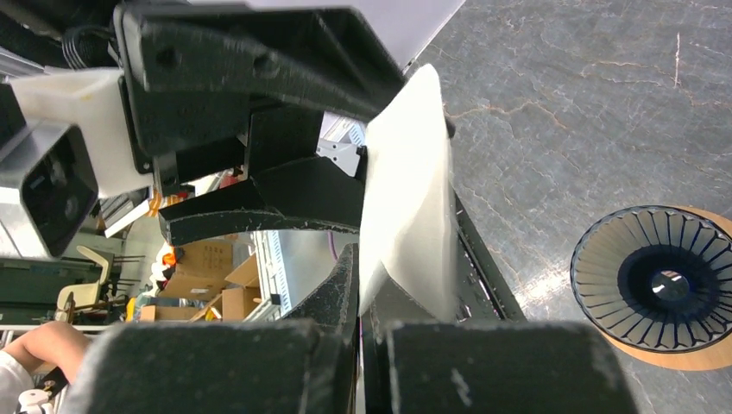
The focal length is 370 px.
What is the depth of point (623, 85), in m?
0.459
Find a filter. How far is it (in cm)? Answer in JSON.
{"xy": [652, 258], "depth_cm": 28.8}
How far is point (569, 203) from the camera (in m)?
0.475
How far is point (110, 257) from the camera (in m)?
5.639
